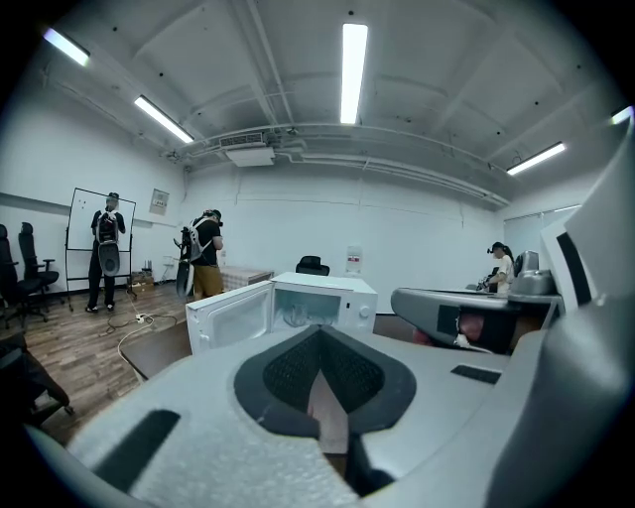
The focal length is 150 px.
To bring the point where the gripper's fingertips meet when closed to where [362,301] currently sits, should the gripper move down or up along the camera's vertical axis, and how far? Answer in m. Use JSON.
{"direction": "down", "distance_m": 0.133}

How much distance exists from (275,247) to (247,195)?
1323 mm

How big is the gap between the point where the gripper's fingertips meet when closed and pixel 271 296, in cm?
53.6

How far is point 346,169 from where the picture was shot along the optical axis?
2.82 meters

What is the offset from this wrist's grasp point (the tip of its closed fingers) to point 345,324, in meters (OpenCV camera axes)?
(0.108, 0.244, 0.467)

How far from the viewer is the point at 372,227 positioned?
2.74m

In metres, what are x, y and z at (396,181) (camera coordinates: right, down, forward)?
(1.637, -1.492, 2.735)

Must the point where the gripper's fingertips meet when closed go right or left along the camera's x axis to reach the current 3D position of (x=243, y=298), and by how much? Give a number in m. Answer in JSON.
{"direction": "left", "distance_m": 0.230}

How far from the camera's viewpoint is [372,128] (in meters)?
1.72

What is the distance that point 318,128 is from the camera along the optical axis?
2265mm

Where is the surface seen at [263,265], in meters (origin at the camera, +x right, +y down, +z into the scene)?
(-1.073, 0.252, 2.873)

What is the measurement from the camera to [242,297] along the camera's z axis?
1.340ft

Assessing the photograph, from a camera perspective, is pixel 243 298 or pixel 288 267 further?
pixel 288 267

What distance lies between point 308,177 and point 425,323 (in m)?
3.22

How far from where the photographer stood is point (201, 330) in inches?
10.36

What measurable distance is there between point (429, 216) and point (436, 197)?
0.51 meters

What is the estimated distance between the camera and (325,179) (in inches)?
112.06

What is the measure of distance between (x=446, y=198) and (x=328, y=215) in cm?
272.6

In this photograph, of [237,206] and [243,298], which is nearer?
[243,298]

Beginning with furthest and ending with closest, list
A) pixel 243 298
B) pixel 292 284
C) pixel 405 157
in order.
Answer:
pixel 405 157 → pixel 292 284 → pixel 243 298

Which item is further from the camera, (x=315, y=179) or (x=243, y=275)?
(x=315, y=179)

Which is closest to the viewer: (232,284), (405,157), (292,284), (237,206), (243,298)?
(243,298)

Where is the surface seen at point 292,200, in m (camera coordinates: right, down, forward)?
(-0.504, -1.037, 2.880)

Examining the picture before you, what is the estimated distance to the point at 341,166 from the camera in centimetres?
283.0

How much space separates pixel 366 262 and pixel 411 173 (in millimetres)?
1859

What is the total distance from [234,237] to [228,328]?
3.03 metres

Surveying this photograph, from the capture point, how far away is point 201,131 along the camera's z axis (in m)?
2.00
